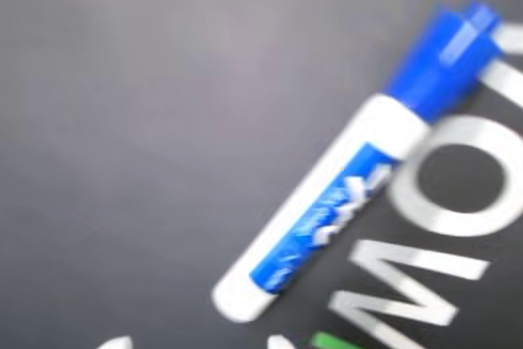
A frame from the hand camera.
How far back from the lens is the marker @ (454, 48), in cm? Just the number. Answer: 8.2
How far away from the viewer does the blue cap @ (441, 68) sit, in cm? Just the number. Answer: 8.4
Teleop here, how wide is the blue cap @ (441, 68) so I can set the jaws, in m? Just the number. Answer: 0.017
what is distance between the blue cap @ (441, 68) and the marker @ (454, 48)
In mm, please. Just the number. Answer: 5
